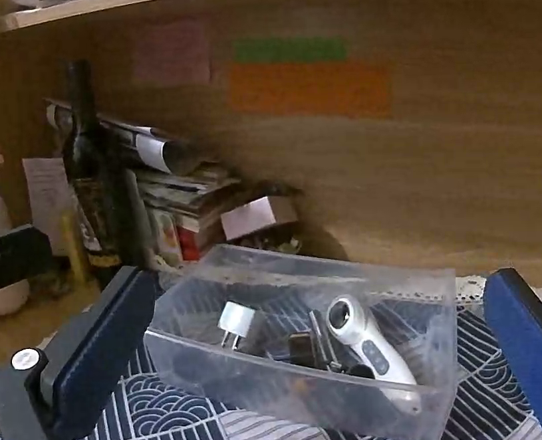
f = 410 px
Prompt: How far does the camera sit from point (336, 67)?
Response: roughly 44.8 cm

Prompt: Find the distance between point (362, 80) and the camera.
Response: roughly 44.1 cm

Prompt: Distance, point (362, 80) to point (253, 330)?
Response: roughly 29.7 cm

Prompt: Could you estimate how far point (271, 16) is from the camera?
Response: roughly 45.7 cm

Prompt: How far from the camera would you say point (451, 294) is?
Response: roughly 33.7 cm

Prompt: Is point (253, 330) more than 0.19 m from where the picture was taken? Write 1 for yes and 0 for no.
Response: 1

